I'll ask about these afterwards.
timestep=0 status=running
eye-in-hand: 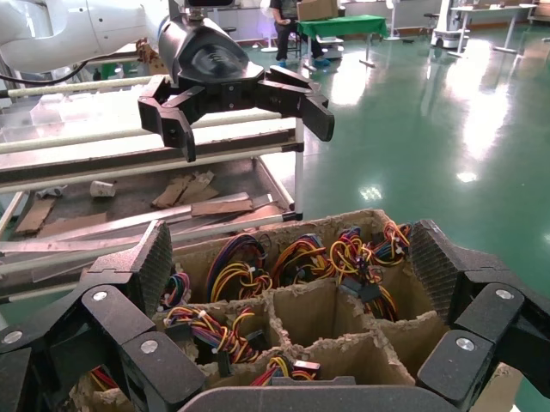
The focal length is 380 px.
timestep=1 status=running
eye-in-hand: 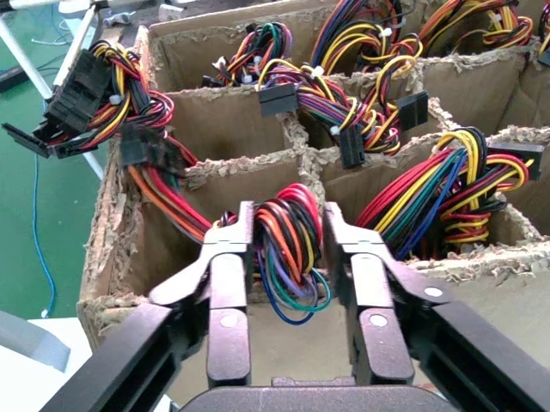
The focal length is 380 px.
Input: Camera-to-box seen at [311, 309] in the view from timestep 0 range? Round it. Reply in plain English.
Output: The box seen at [311, 309] in the view from timestep 0 sits about 46 centimetres away.
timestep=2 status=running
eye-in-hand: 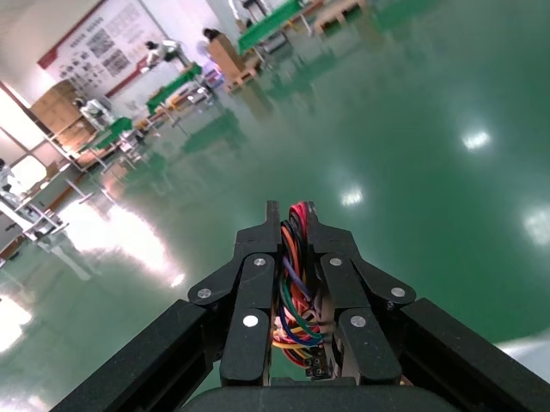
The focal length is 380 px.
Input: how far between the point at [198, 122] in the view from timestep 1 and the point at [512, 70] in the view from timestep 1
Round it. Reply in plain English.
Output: The distance is about 24 centimetres.
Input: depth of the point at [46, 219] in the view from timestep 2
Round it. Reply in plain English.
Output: Maybe 611 centimetres.
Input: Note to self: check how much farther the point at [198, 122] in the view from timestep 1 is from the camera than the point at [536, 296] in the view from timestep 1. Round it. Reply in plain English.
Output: Close to 13 centimetres.
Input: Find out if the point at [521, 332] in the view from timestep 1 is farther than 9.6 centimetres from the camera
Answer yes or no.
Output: Yes
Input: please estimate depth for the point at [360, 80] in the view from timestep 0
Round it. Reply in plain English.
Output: It's about 475 centimetres away.
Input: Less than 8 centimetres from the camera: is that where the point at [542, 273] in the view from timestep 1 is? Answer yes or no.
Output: No
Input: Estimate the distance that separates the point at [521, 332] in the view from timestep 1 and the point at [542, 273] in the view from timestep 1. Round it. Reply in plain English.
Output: About 5 centimetres apart.
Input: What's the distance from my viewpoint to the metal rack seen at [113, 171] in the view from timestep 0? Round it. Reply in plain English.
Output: Close to 115 centimetres.
